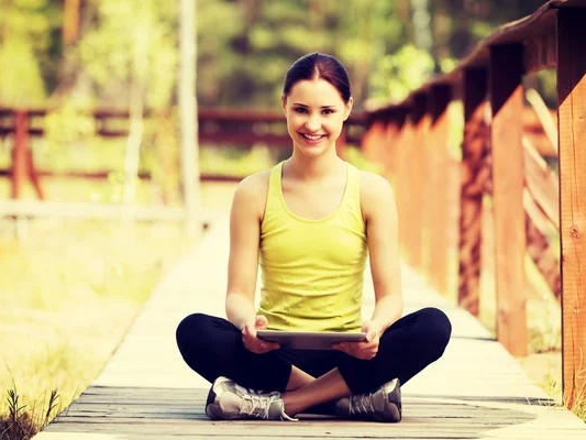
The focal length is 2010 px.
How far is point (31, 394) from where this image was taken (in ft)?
25.7

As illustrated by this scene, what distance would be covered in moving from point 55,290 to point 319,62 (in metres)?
8.60

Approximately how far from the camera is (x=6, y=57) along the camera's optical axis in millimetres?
54822

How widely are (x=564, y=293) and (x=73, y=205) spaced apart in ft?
56.7

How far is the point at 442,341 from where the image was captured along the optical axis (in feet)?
20.2

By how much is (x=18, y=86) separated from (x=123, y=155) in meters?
23.9

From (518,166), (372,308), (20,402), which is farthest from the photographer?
(372,308)

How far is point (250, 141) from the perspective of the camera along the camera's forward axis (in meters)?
31.4

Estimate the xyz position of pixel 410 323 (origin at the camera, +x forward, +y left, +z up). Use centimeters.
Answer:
(624, -36, -32)

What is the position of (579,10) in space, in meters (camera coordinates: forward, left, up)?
(6.92, -0.98, 0.72)

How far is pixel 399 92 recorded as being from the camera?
31451 millimetres

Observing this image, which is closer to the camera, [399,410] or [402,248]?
[399,410]

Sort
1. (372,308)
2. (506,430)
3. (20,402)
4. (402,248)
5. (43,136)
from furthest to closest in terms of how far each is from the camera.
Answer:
(43,136), (402,248), (372,308), (20,402), (506,430)

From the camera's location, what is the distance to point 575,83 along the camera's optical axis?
686 centimetres

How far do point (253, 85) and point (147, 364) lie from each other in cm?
6474

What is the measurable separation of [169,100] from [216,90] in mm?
22228

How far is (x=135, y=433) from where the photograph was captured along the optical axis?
225 inches

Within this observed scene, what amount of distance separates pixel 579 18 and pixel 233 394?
1839 mm

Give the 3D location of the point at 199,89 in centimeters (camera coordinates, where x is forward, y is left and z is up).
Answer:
(7479, 347, 484)

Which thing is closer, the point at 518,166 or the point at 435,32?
the point at 518,166

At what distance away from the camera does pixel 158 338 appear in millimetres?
9394

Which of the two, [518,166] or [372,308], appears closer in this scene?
[518,166]

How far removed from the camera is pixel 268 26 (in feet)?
223
